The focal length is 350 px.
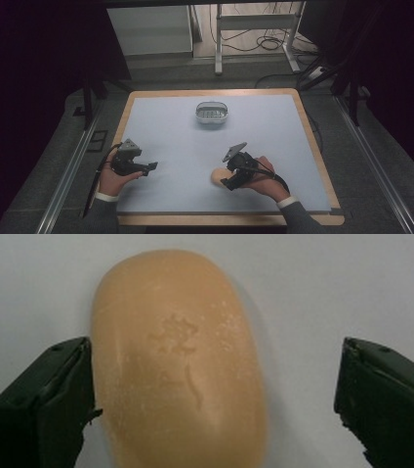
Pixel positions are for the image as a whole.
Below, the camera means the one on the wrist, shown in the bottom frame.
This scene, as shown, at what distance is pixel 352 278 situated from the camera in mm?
157

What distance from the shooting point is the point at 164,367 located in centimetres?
11.4

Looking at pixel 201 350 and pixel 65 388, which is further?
pixel 201 350

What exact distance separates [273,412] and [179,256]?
0.233ft

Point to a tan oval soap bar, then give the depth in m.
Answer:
[179,375], 0.114 m

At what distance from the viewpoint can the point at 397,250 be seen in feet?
0.53

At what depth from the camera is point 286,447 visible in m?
0.14

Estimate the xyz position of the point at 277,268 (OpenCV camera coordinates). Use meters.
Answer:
(0.030, -0.036, 0.154)

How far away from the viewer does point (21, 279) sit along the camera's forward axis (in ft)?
0.46

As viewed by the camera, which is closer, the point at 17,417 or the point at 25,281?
the point at 17,417

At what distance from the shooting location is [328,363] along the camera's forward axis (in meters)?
0.15

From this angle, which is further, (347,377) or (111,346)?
(111,346)

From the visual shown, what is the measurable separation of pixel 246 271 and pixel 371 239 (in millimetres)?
61

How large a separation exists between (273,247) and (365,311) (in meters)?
0.05

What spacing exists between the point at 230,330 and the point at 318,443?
0.195ft

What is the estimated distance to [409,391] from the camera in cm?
7.2

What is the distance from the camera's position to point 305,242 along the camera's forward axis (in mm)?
158

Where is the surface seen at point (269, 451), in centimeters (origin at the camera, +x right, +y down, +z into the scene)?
(2.4, 3.9, 13.9)
